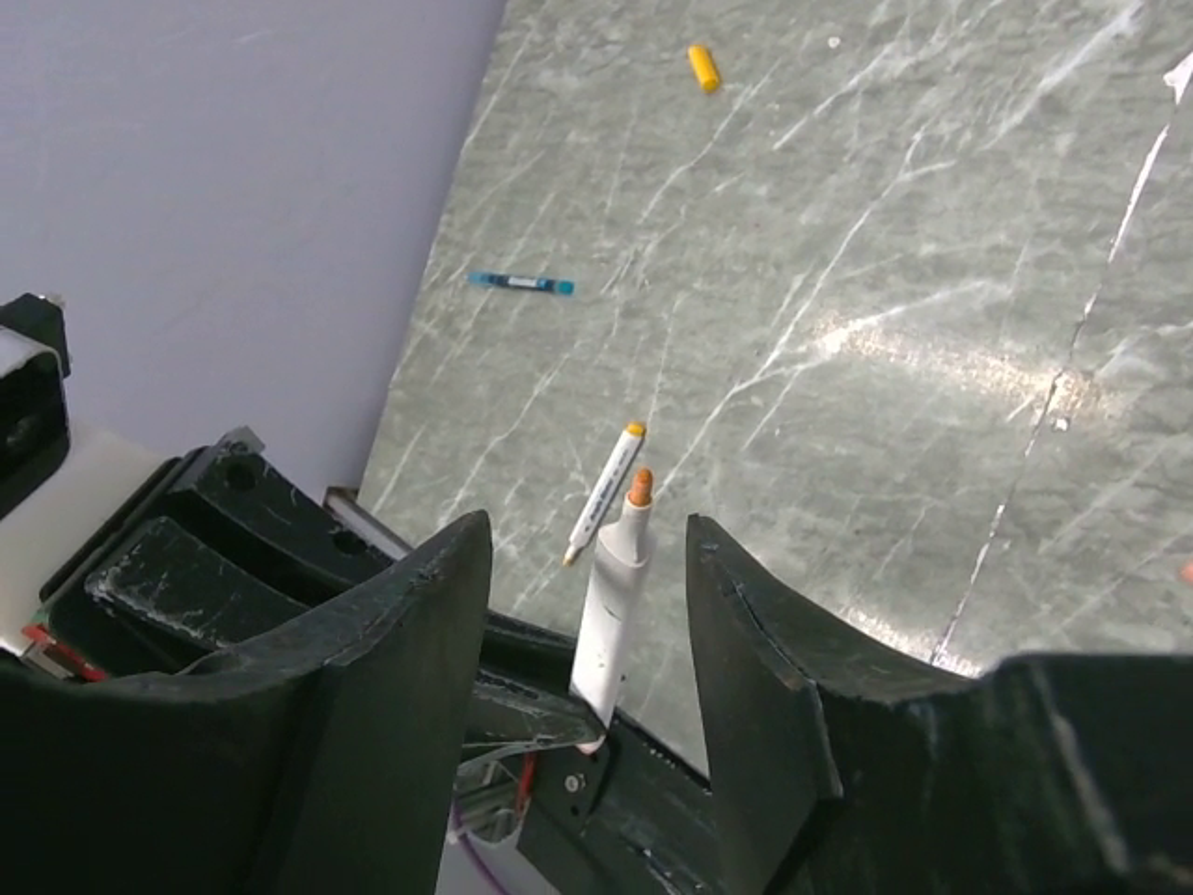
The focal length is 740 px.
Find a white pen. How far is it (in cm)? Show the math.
Position in the image: (623, 455)
Opposite edges: (568, 565), (639, 423)
Span in pixels = √((639 - 568)² + (565 - 423)²) = 159 px
True span ≈ 11.2 cm
Distance = focal length × true span / span in pixels = 740 × 11.2 / 159 = 52.1 cm
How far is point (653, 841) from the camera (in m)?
0.445
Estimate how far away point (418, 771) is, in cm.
9.7
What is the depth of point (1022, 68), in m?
0.362
